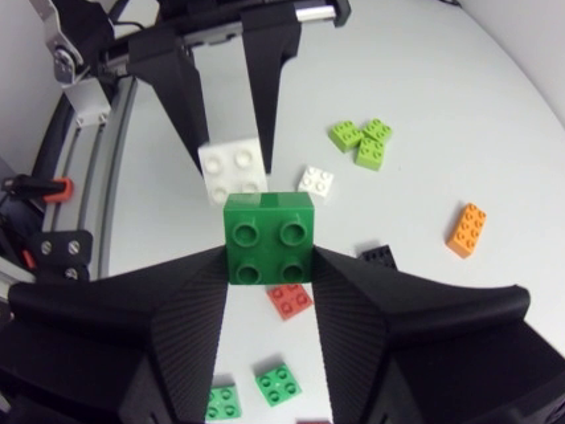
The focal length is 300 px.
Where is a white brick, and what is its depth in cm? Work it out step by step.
Position in the image: (230, 171)
Edge pixels: (204, 177), (262, 165)
Size in the image = √((262 − 204)² + (177 − 165)²) = 59 px
Physical size ≈ 3.0 cm
Depth = focal length × physical size / size in the image = 300 × 3.0 / 59 = 15.3 cm
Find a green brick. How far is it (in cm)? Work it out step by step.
Position in the image: (269, 237)
Edge pixels: (226, 239), (313, 237)
Size in the image = √((313 − 226)² + (239 − 237)²) = 87 px
Physical size ≈ 3.3 cm
Depth = focal length × physical size / size in the image = 300 × 3.3 / 87 = 11.4 cm
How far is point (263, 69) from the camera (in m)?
0.147
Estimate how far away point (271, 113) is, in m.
0.154
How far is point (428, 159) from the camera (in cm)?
37.3
